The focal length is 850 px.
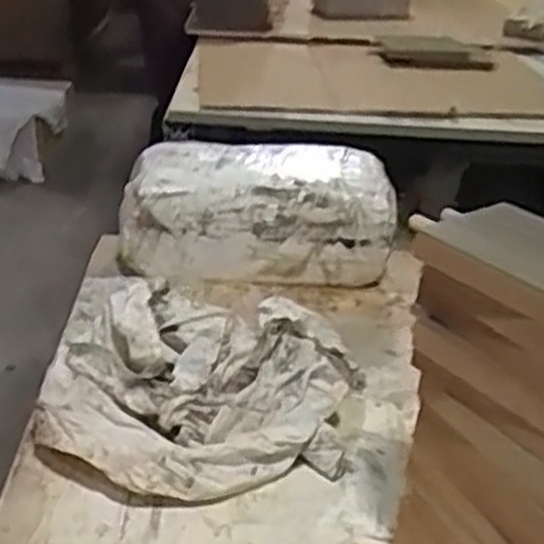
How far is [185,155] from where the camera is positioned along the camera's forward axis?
0.857 meters

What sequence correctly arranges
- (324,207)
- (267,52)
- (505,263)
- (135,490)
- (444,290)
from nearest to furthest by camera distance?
(505,263)
(444,290)
(135,490)
(324,207)
(267,52)

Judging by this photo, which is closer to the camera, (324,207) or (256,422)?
(256,422)

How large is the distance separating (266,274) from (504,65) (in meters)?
1.178

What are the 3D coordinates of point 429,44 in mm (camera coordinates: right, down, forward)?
(331, -479, 1820)

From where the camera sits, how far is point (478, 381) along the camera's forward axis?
1.325 feet

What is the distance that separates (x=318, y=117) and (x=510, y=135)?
1.049 feet

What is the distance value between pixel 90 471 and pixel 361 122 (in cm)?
101.2

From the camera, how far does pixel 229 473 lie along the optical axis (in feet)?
1.788

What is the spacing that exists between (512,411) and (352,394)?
28.1cm

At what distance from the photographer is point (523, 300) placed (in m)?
0.369

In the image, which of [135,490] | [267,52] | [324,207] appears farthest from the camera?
[267,52]

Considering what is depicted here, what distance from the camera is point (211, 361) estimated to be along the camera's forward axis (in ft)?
1.920

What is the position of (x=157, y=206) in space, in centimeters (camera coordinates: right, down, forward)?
(-10.7, -6.1, 79.4)

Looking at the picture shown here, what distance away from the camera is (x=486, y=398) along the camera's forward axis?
400 mm

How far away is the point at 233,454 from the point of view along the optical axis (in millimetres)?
548

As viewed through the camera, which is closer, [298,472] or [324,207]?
[298,472]

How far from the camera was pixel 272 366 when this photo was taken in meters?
0.579

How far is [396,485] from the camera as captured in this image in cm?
58.0

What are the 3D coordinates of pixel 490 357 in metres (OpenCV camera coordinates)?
(0.100, 0.039, 0.399)

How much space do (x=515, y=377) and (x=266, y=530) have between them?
21.2 centimetres

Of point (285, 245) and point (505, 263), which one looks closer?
point (505, 263)

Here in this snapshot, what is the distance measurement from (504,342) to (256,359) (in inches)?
8.60
